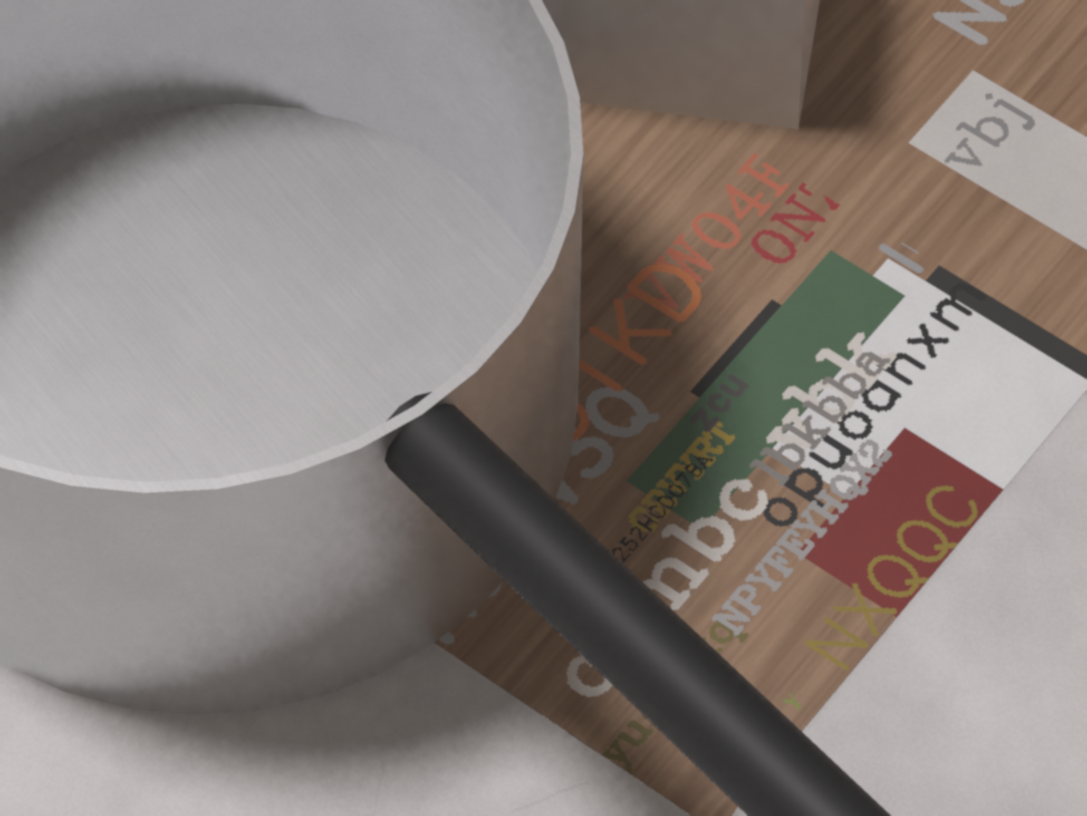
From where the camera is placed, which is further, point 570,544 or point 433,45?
point 433,45

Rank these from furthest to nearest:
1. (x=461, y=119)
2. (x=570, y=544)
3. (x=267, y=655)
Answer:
(x=461, y=119)
(x=267, y=655)
(x=570, y=544)

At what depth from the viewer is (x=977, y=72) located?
4.118 ft

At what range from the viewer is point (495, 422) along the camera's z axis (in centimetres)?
110.0

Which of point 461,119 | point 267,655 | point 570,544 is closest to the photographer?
point 570,544

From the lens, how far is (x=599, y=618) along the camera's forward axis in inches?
40.08

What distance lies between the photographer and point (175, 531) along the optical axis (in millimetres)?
1070

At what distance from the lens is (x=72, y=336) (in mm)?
1210

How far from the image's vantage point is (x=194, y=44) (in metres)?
1.227

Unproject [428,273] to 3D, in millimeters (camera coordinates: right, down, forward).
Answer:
(-31, -37, 1218)

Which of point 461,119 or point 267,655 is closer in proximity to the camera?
point 267,655

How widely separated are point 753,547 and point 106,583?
0.181 metres

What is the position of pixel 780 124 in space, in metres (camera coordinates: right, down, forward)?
(0.066, -0.079, 1.246)

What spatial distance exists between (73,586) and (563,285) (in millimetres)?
142

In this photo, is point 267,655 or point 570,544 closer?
point 570,544

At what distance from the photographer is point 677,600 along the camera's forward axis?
1.167m

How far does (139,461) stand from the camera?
1188mm

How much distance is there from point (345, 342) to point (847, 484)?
0.462 ft

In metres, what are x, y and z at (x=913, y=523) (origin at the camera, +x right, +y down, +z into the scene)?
(0.097, 0.030, 1.177)

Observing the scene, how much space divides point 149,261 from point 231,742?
149 millimetres

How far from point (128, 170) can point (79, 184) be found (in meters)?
0.014

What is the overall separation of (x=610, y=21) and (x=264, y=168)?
0.105m

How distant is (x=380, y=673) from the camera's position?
1157 millimetres
